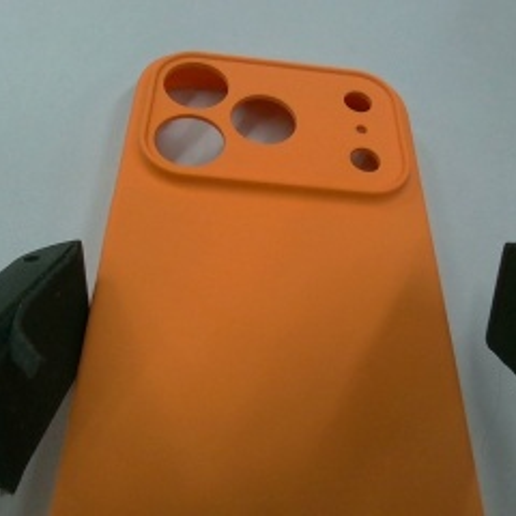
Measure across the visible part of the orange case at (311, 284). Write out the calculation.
Real size ≈ 6.6 cm
Endpoints: (97, 284), (439, 284)
Apparent size = 439 - 97 = 342 px
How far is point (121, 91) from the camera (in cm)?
13.8
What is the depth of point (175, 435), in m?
0.076
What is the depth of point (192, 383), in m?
0.079
